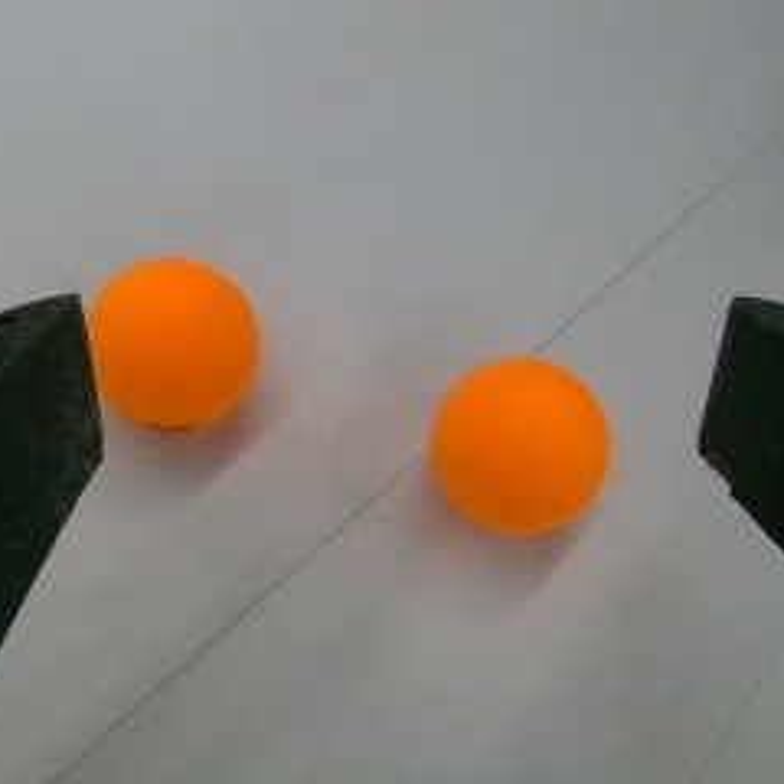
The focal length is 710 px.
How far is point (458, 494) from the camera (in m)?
0.16
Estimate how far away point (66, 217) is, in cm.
20.4
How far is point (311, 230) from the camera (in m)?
0.21
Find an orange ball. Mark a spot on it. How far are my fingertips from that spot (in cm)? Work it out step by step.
Where the fingertips would meet: at (387, 361), depth ~ 10.8 cm
Orange ball: at (521, 436), depth ~ 14.6 cm
Ahead = object depth - fingertip depth = 14.6 - 10.8 = 3.8 cm
Right of the fingertips ~ 2.9 cm
Down from the fingertips ~ 1.4 cm
Straight-line distance = sqrt(ahead**2 + right**2 + down**2) = sqrt(3.8**2 + 2.9**2 + 1.4**2) = 5.0 cm
